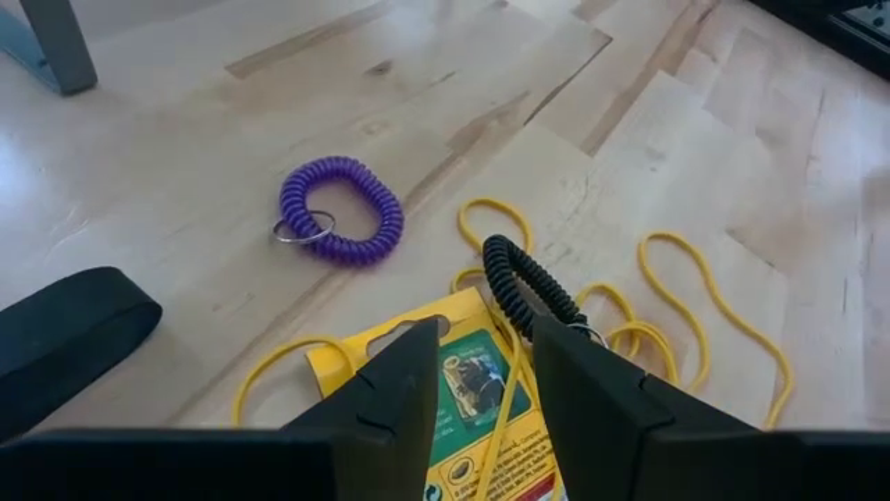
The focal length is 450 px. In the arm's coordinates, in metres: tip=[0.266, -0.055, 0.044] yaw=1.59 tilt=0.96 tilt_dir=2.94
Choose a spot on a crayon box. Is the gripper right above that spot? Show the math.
Crayon box: at (466, 383)
Spot straight below the gripper: (427, 401)
Error right in the picture: about 0.011 m
Error up in the picture: about 0.005 m
Picture right, in the arm's axes = (cos(yaw), sin(yaw)) = (cos(1.59), sin(1.59)) = (-0.019, 1.000)
Picture up, in the arm's axes = (-sin(yaw), cos(yaw)) = (-1.000, -0.019)
Move = error right * picture right + error up * picture up = 0.011 * (-0.019, 1.000) + 0.005 * (-1.000, -0.019) = (-0.005, 0.011) m
New position = tip + move = (0.266, -0.055) + (-0.005, 0.011) = (0.261, -0.044) m
Distance to move = sqrt((-0.005)^2 + 0.011^2) = 0.012 m
Lined up (within 0.02 m)? 0.012 < 0.02, so yes
